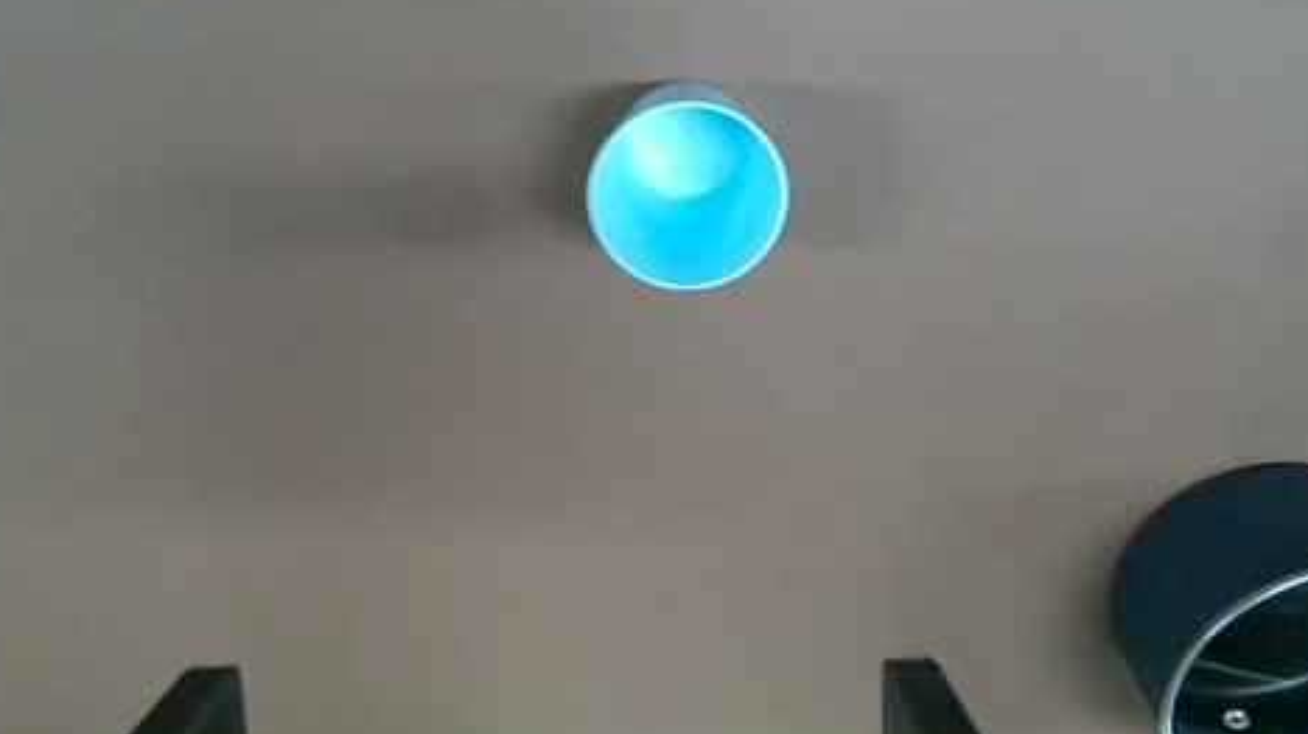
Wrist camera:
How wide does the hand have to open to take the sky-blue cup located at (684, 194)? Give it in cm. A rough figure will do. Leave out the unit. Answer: 8
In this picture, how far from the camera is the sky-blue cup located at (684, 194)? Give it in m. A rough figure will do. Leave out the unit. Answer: 0.49
